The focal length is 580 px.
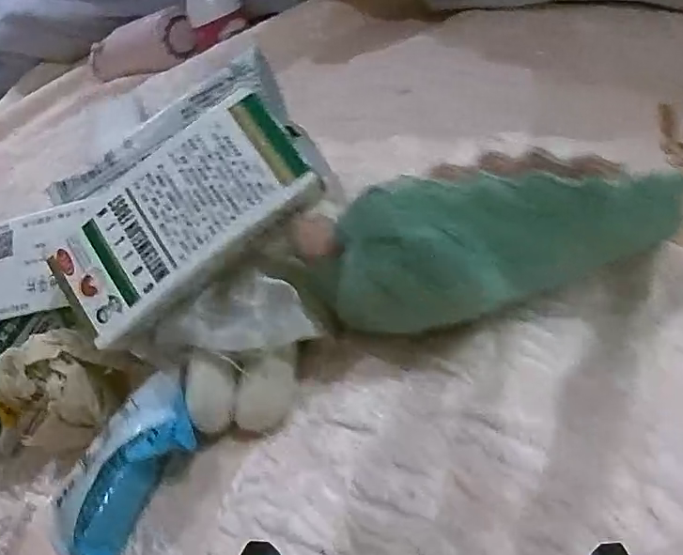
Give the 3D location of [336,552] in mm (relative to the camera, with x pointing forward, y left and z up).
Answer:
(149, 3, -76)

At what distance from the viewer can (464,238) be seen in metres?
0.17

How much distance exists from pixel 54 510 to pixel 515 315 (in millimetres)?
181

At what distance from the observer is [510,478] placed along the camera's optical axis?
0.14 meters

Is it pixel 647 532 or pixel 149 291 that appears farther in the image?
pixel 149 291

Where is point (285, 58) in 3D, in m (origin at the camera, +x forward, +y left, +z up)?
(0.431, 0.047, 0.173)

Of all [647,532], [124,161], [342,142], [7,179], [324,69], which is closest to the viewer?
[647,532]

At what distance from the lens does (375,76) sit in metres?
0.36

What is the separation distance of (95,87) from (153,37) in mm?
120

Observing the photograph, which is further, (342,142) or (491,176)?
(342,142)

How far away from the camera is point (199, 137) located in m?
0.21

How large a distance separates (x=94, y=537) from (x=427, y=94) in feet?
0.91

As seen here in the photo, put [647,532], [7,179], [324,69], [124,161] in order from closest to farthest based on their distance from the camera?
[647,532]
[124,161]
[324,69]
[7,179]

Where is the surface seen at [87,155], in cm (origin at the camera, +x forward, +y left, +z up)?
(45.7, 21.6, 11.2)

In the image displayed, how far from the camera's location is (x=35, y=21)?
646 mm

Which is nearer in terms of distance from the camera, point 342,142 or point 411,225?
point 411,225

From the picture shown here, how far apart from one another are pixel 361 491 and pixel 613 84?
0.23m

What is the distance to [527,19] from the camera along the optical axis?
0.31 metres

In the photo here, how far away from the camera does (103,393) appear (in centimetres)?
21.8

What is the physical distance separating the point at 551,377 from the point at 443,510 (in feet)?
0.17

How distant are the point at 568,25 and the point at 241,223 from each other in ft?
0.71

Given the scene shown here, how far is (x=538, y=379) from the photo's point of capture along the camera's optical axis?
0.17m

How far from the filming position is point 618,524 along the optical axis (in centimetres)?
11.9
